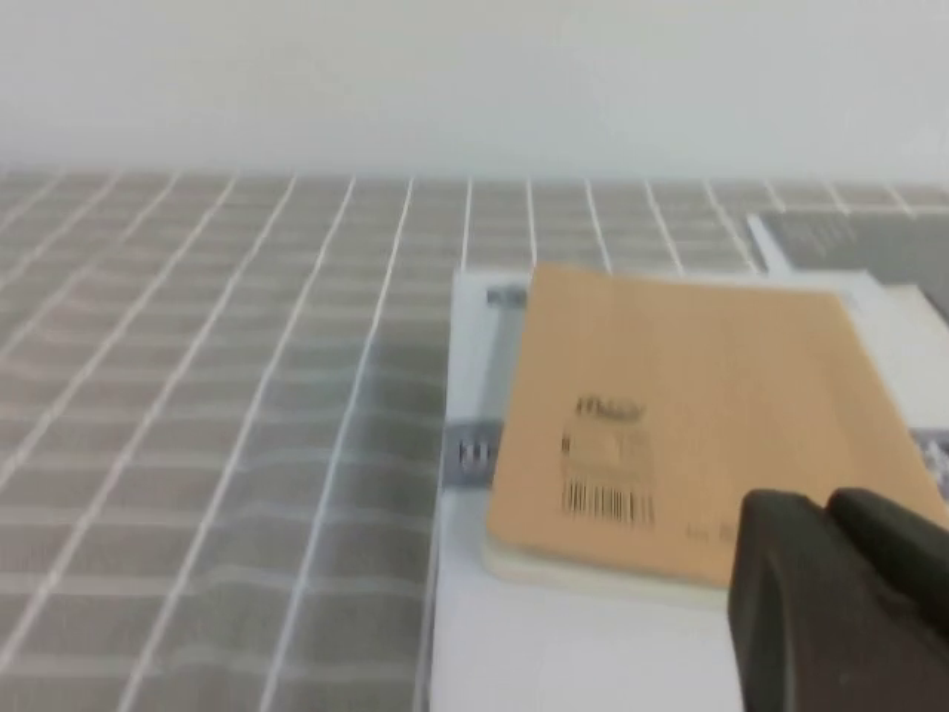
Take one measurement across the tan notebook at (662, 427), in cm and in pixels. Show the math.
Physical size ≈ 14.0 cm
Edges: (509, 412), (918, 454)
Size in the image = √((918 − 509)² + (454 − 412)²) = 411 px
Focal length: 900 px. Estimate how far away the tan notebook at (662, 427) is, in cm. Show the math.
Distance from the camera = focal length × physical size ÷ size in the image = 900 × 14.0 ÷ 411 = 30.7 cm
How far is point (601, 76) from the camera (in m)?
0.703
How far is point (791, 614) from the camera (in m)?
0.086
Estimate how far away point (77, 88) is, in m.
0.717
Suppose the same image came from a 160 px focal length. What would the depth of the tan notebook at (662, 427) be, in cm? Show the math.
Distance from the camera = focal length × physical size ÷ size in the image = 160 × 14.0 ÷ 411 = 5.5 cm
